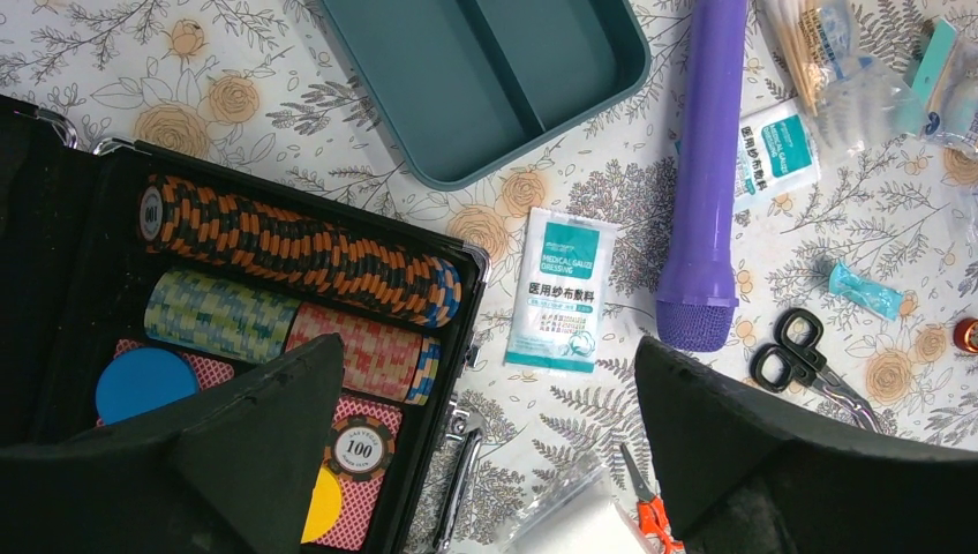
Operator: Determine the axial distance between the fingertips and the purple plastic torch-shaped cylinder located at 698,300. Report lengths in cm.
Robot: 9.5
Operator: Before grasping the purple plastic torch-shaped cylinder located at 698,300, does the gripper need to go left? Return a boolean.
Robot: False
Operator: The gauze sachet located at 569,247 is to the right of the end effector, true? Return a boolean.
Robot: True
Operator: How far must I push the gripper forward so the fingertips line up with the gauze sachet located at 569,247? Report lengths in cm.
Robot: 13.8
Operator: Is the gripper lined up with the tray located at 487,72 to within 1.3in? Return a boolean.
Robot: True
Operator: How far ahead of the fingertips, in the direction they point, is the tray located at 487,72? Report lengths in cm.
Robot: 20.8
